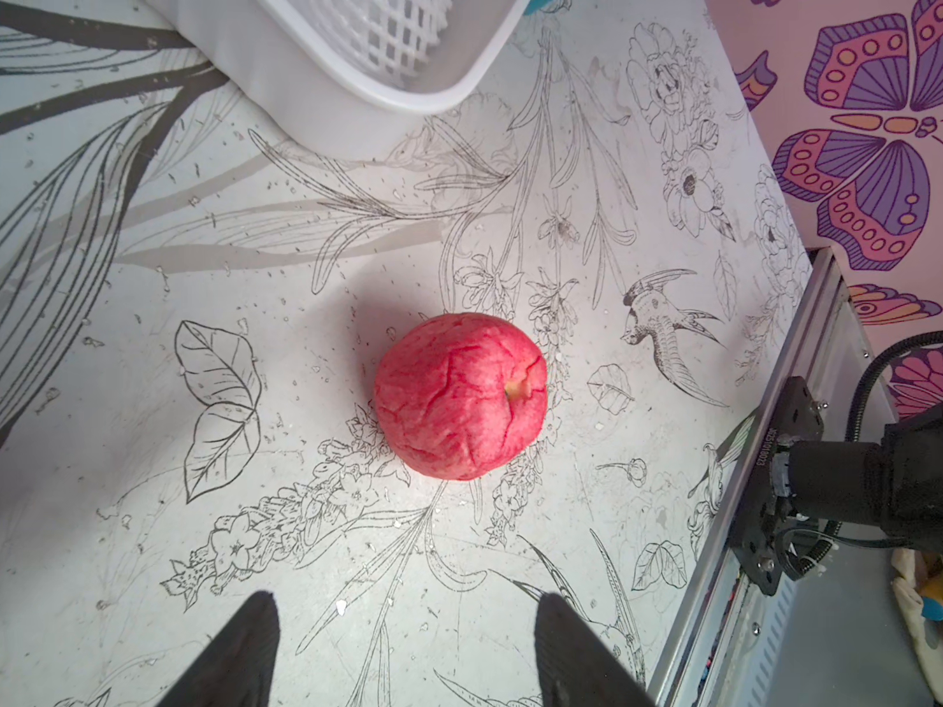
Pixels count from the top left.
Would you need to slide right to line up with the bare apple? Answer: yes
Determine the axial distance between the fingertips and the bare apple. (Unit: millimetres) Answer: 76
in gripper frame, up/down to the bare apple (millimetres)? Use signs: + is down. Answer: -10
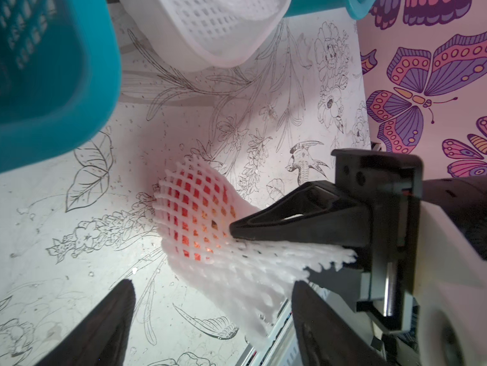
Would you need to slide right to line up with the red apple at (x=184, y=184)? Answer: no
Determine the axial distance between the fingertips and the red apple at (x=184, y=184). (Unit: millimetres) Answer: 89
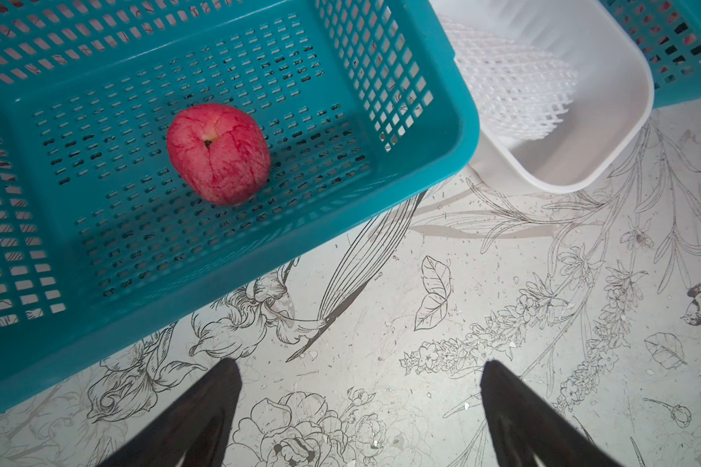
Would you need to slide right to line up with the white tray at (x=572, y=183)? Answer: yes
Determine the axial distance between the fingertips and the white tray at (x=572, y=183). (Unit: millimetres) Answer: 144
